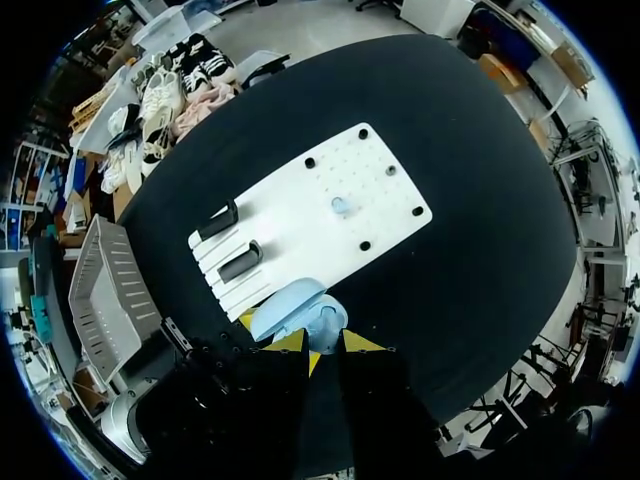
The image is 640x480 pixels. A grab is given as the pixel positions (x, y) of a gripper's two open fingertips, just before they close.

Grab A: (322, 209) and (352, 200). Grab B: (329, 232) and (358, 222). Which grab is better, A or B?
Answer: A

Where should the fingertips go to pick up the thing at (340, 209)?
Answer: [[323, 211], [353, 205]]

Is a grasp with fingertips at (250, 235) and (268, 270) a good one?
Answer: No

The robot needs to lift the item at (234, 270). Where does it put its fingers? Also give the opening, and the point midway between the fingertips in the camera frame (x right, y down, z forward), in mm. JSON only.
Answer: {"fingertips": [[238, 248], [255, 277]], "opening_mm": 42, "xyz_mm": [-95, 14, 245]}

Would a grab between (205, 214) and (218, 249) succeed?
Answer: Yes

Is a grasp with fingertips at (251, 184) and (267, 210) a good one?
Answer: No

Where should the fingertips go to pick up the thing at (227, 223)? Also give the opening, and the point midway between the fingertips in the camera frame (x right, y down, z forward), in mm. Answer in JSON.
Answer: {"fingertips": [[217, 208], [231, 236]], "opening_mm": 42, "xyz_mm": [-127, -36, 245]}

